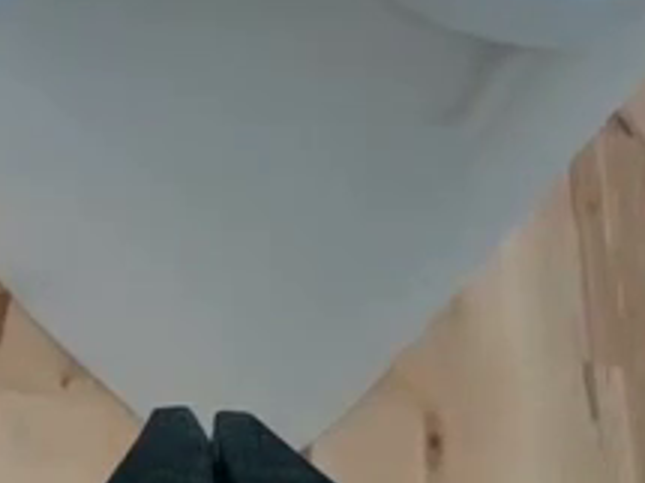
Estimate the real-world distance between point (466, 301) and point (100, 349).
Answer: roughly 7 in
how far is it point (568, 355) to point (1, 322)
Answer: roughly 10 in
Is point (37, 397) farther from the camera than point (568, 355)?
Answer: no
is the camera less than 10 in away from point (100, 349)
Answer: no
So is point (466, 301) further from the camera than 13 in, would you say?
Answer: yes
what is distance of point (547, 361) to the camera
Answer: roughly 17 in
